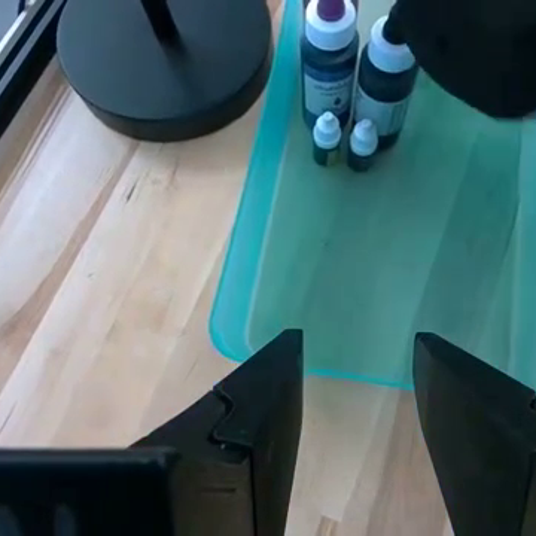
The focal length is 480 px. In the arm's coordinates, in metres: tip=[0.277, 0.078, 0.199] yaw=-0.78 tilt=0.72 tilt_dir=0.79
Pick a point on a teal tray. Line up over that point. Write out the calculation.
Teal tray: at (402, 268)
Spot straight below the gripper: (341, 420)
Gap right in the picture ~ 0.042 m
Gap up in the picture ~ 0.097 m
Picture right, in the arm's axes = (cos(yaw), sin(yaw)) = (cos(-0.78), sin(-0.78)) = (0.711, -0.703)
Picture up, in the arm's axes = (-sin(yaw), cos(yaw)) = (0.703, 0.711)
Move = gap right * picture right + gap up * picture up = 0.042 * (0.711, -0.703) + 0.097 * (0.703, 0.711) = (0.098, 0.039) m
Target = tip + move = (0.277, 0.078) + (0.098, 0.039) = (0.375, 0.117) m
Length of the move = sqrt(0.098**2 + 0.039**2) = 0.105 m
Already lined up (within 0.02 m)? 0.105 >= 0.02, so no
